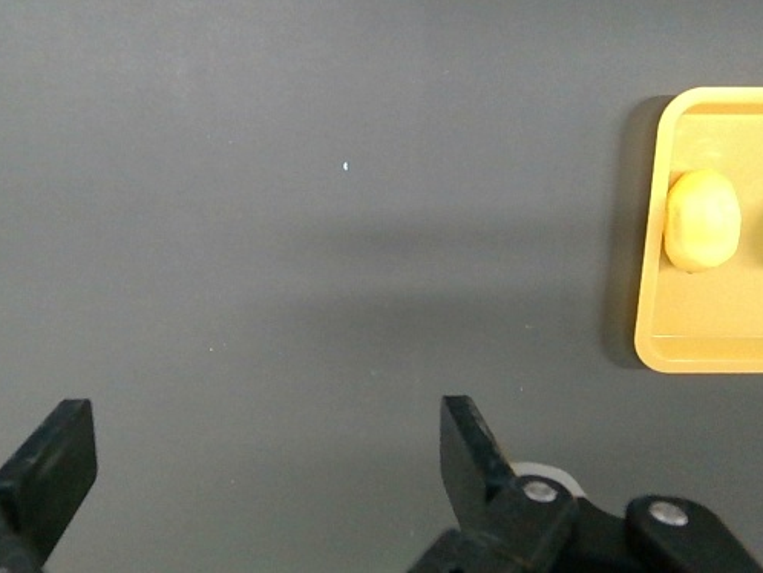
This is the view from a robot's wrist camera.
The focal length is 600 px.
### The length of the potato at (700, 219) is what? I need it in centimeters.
8.7 cm

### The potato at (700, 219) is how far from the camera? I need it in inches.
19.8 in

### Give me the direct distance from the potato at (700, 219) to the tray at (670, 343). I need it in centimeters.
13.9 cm

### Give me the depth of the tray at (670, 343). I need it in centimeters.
57.0 cm

